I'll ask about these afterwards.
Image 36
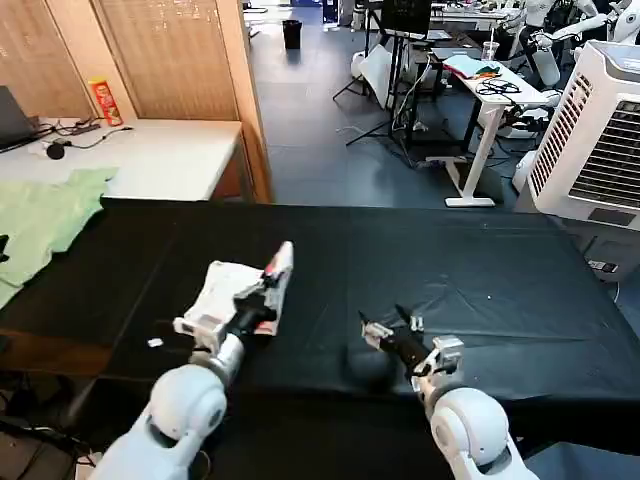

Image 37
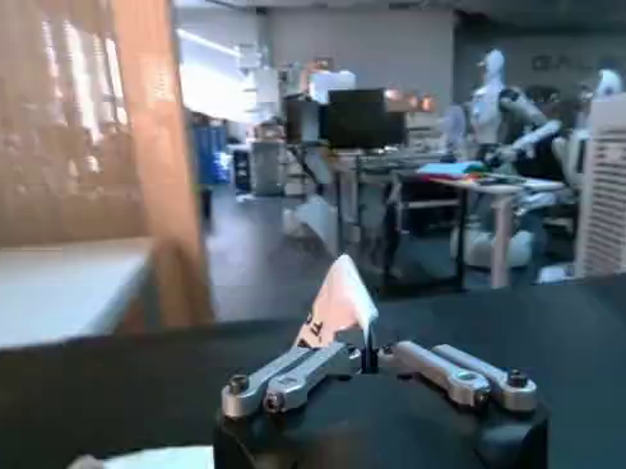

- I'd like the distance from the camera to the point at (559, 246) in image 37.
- 10.2 feet
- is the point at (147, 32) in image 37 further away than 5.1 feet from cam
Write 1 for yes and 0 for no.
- 0
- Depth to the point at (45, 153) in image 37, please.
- 4.1 feet
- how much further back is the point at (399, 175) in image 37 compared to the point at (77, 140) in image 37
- 3.5 feet
